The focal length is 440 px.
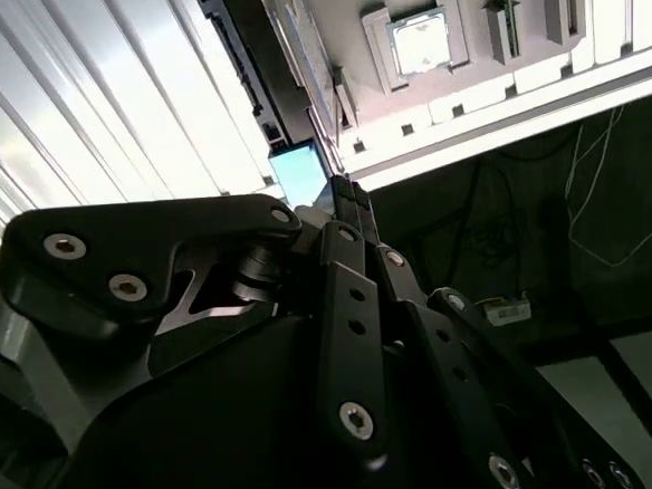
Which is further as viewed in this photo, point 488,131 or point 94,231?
point 488,131

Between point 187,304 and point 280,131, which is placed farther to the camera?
point 280,131

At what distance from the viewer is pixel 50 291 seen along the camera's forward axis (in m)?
0.07

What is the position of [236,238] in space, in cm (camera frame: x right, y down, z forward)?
(-2.0, -0.1, 10.0)

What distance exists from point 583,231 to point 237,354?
1587mm

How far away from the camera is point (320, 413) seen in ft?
0.21

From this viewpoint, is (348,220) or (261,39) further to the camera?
(261,39)

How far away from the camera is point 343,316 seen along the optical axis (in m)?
0.09

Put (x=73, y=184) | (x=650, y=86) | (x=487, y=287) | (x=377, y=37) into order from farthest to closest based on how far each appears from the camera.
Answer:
1. (x=487, y=287)
2. (x=73, y=184)
3. (x=650, y=86)
4. (x=377, y=37)

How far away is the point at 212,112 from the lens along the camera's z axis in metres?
0.34

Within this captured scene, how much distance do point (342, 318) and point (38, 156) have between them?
36.9 cm

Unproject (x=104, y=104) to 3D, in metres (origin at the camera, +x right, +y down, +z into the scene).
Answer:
(-0.169, -0.107, 0.329)

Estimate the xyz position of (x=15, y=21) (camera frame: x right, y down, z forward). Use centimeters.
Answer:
(-21.5, -15.4, 29.5)

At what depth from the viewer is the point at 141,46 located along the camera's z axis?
12.03 inches

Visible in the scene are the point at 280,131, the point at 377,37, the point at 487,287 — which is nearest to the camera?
the point at 280,131

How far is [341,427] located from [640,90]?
379 mm

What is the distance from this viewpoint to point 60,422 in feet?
0.22

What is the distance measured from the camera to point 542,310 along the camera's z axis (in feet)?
5.28

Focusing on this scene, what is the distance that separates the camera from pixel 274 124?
0.596 ft

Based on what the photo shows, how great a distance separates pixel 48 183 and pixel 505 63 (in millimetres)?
368

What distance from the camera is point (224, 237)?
0.10 m

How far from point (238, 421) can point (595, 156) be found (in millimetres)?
1470
